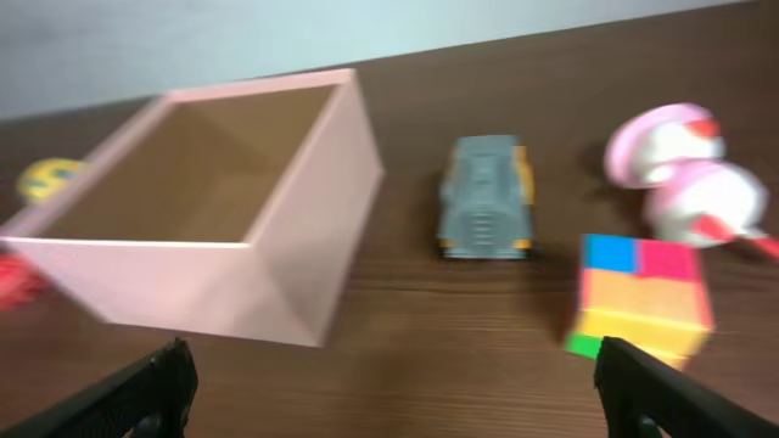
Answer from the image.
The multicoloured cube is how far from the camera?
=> 187 mm
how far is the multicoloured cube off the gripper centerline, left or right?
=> 122 mm right
